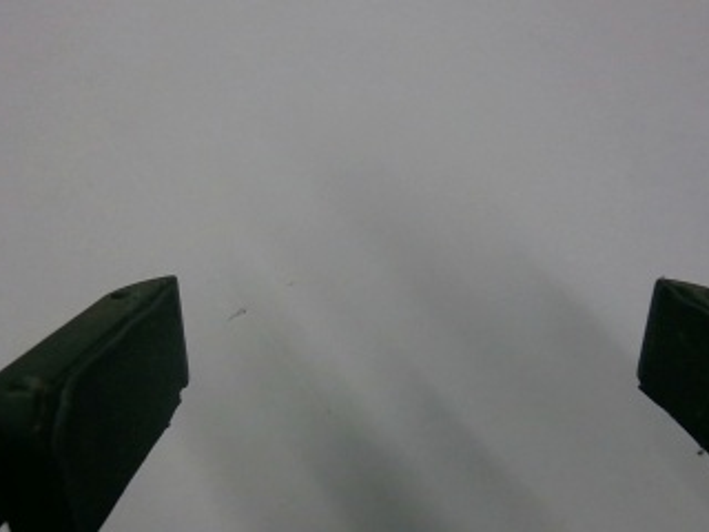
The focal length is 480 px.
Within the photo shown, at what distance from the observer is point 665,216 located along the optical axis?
0.168m

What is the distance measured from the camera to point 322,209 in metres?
0.170

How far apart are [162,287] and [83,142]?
0.132m

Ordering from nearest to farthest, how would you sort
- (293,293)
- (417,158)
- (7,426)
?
(7,426)
(293,293)
(417,158)

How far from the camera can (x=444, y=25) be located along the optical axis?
0.211m

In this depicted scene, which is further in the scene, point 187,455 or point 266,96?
point 266,96

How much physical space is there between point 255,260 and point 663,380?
119mm

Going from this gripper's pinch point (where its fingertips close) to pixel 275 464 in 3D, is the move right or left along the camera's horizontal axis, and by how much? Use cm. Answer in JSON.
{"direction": "left", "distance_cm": 3.5}

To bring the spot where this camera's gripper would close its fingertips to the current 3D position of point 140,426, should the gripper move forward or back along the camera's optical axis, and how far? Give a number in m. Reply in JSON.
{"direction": "back", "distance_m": 0.040}

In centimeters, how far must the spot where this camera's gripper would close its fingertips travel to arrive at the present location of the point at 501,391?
5.3

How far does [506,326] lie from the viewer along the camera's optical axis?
15.1 centimetres

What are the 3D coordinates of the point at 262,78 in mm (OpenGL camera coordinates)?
(-37, 76, -197)

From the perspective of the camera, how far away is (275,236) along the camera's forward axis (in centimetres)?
16.5

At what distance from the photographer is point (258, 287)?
0.157m

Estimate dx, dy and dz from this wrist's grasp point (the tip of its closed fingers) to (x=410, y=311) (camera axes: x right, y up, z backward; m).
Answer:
(0.005, -0.008, -0.041)

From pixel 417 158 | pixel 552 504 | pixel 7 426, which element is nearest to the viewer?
pixel 7 426

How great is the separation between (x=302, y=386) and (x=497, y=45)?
0.164 metres

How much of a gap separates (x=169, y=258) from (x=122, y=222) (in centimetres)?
2.3

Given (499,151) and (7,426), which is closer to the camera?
(7,426)

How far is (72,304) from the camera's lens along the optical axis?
0.508 feet

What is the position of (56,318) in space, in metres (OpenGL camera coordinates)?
(-0.093, -0.016, -0.153)

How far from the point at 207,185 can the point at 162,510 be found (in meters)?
0.104

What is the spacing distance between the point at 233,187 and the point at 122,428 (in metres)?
0.119

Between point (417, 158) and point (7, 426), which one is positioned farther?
point (417, 158)

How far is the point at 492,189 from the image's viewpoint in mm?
173

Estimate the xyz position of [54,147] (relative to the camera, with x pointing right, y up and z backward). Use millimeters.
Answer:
(-112, 44, -182)

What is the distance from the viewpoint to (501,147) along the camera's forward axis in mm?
181
